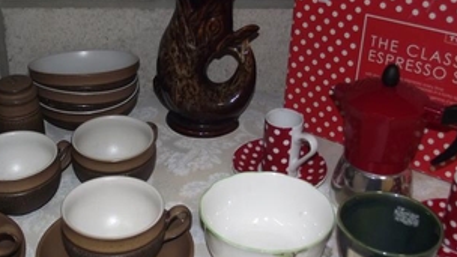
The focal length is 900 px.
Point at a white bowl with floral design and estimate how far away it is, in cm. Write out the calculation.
Location: (266, 226)
Edge pixels: (200, 215), (329, 236)
Size in pixels = sqrt((329 - 200)^2 + (236 - 215)^2) = 131 px
Real size ≈ 13.4 cm
Distance = focal length * real size / size in pixels = 900 * 13.4 / 131 = 92.1 cm
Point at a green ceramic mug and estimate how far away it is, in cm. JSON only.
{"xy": [385, 250], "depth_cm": 86.9}
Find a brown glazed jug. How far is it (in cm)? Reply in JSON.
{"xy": [196, 59], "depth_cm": 104.5}
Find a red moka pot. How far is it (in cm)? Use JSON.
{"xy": [391, 133], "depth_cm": 88.3}
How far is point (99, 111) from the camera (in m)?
1.062
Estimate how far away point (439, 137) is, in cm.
100.1
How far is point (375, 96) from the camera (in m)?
0.888
